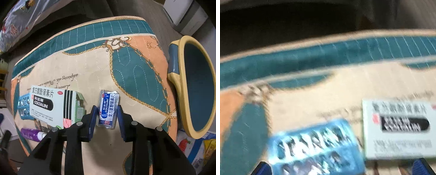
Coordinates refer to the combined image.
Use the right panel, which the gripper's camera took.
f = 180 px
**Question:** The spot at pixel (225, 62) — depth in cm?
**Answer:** 25.2

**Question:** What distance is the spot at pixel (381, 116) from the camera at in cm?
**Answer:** 20.0

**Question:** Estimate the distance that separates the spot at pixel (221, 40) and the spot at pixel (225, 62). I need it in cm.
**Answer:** 48.1

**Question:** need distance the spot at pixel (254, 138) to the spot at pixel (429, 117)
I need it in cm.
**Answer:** 21.5

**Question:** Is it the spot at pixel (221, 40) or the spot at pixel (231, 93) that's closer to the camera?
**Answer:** spot at pixel (231, 93)

